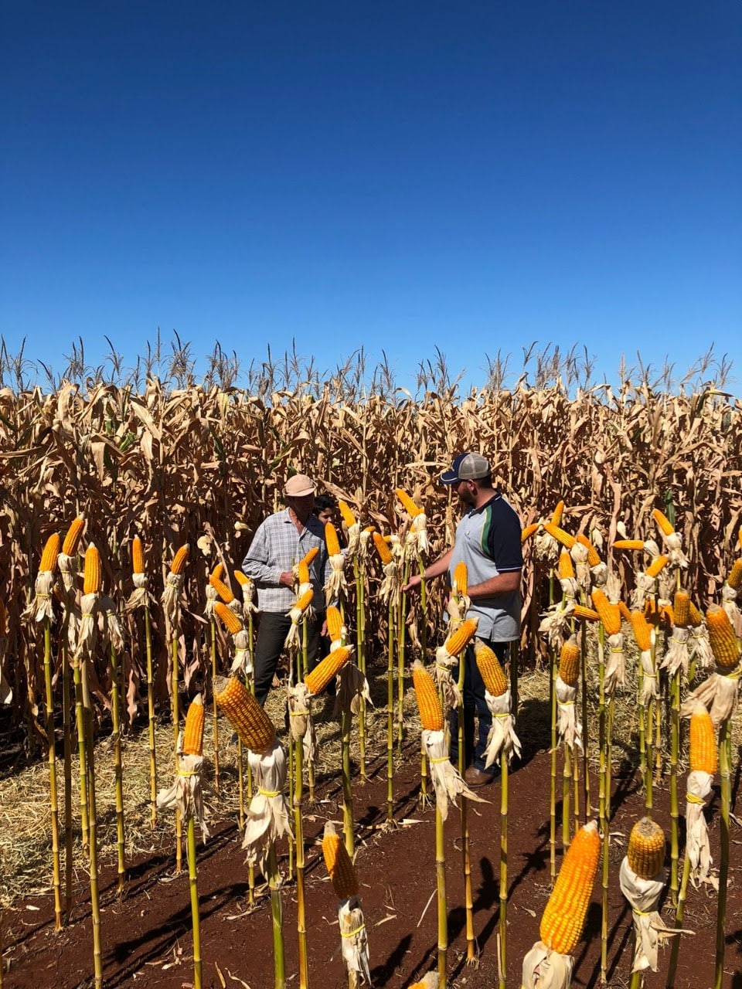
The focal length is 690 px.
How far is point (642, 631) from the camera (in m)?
2.969
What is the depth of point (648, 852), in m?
1.385
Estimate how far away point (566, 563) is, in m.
3.359
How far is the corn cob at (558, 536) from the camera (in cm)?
361.8
